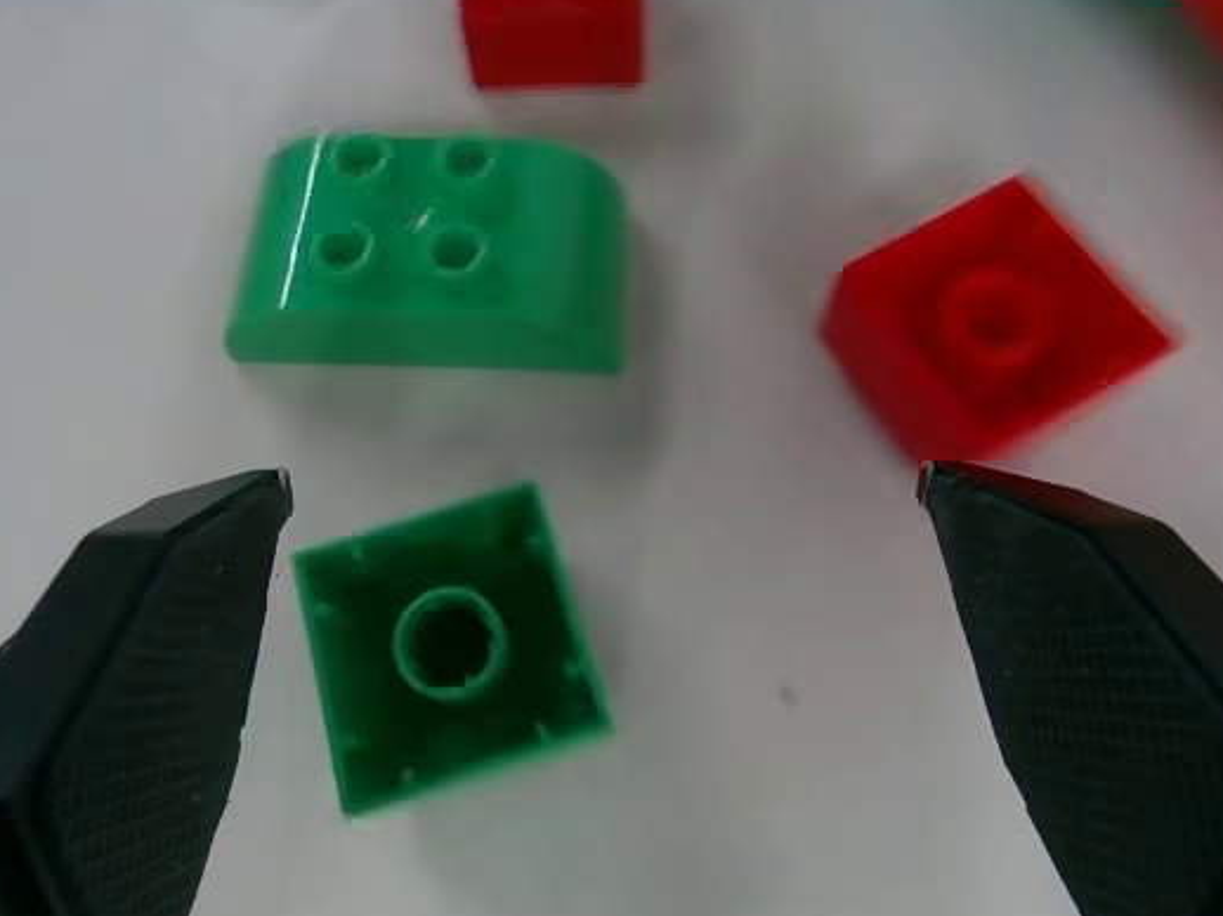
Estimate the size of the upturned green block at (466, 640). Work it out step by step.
True size ≈ 3.3 cm
Edge pixels: (319, 686), (570, 609)
Size in pixels = sqrt((570 - 319)^2 + (686 - 609)^2) = 263 px
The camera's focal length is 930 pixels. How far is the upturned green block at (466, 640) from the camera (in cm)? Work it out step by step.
Depth = focal length * true size / size in pixels = 930 * 3.3 / 263 = 11.7 cm
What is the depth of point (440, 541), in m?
0.123
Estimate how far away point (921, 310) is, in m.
0.134
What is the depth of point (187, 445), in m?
0.158
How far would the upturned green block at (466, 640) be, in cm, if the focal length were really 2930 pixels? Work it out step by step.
Depth = focal length * true size / size in pixels = 2930 * 3.3 / 263 = 36.8 cm
